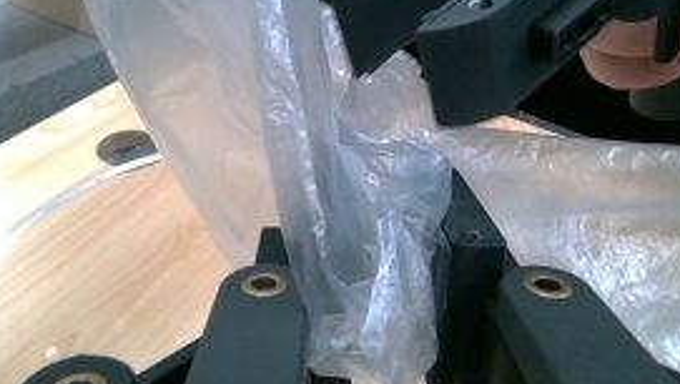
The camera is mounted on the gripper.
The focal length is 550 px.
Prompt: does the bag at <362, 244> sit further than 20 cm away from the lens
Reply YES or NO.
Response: NO

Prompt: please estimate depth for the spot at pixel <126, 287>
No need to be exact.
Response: 34 cm

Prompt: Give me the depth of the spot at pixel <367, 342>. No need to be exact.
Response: 9 cm

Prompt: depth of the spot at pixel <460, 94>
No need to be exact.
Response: 11 cm

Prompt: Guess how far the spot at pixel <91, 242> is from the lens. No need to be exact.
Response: 37 cm

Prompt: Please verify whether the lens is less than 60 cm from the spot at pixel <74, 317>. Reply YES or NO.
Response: YES

